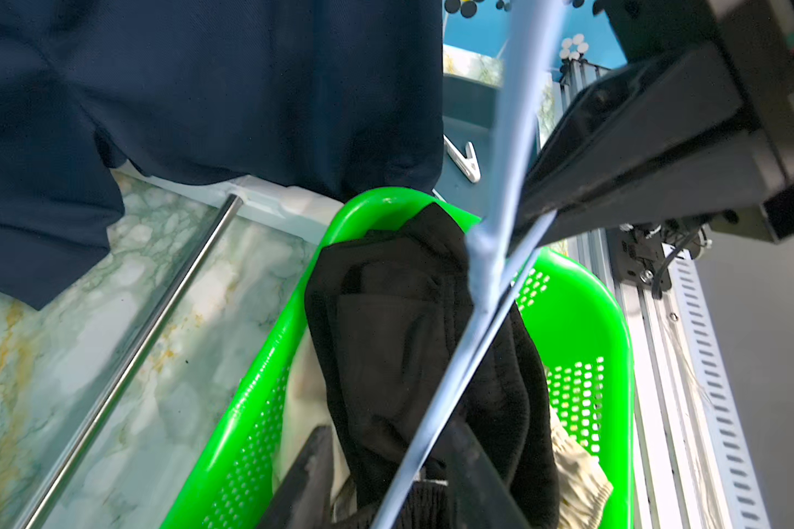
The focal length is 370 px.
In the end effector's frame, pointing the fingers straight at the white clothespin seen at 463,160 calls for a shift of 11 cm to the right and 5 cm down.
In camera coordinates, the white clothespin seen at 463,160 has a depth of 49 cm.
